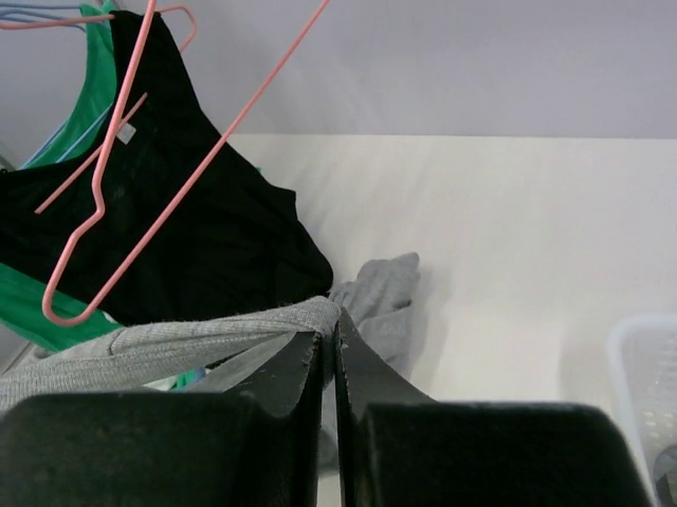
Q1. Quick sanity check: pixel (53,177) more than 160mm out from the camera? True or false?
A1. true

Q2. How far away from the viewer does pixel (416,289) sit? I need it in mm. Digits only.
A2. 552

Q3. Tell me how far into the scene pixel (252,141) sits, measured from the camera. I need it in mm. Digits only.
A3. 915

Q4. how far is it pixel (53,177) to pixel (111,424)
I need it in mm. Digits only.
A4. 442

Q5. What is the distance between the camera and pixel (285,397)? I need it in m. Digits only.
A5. 0.072

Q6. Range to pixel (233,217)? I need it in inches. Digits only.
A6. 21.0

